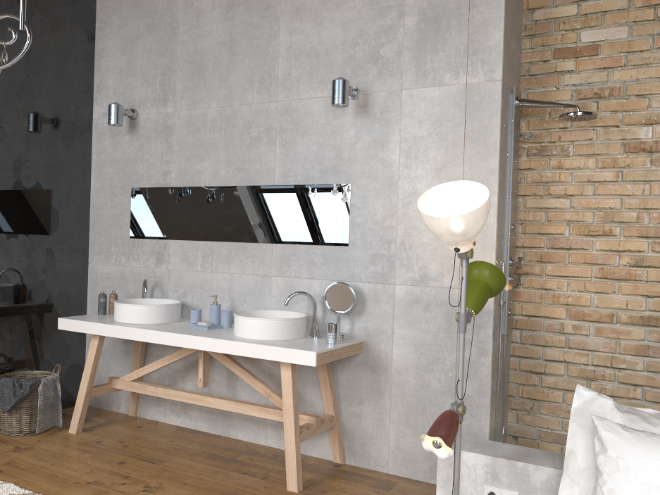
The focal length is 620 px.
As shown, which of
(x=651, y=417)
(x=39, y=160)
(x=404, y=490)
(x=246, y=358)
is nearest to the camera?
(x=651, y=417)

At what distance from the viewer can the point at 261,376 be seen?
4074 millimetres

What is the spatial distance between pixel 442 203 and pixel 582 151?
25.7 inches

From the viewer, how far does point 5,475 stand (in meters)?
3.41

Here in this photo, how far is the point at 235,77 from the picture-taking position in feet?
13.8

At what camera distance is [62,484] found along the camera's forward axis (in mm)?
3320

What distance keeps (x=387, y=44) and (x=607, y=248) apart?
6.06ft

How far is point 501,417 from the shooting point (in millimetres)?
2691

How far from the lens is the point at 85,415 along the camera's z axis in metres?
4.19

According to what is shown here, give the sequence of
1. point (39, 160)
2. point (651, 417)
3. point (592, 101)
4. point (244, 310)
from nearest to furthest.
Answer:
point (651, 417) → point (592, 101) → point (244, 310) → point (39, 160)

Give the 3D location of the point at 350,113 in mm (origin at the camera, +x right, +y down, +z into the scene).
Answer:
(124, -813, 3778)

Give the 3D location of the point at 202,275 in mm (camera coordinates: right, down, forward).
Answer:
(-883, 195, 4329)

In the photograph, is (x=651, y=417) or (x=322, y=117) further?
(x=322, y=117)

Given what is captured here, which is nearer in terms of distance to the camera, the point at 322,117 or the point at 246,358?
the point at 322,117

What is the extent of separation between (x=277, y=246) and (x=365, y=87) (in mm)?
1134

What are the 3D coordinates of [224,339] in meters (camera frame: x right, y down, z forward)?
(-0.59, 0.52, 3.51)

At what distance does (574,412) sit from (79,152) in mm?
3987

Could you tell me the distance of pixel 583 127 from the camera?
2.54m

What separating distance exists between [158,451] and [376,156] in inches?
88.6

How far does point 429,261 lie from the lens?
11.6 feet

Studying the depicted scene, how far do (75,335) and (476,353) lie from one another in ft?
10.9

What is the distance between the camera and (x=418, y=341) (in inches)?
140

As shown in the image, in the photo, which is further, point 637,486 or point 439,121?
point 439,121
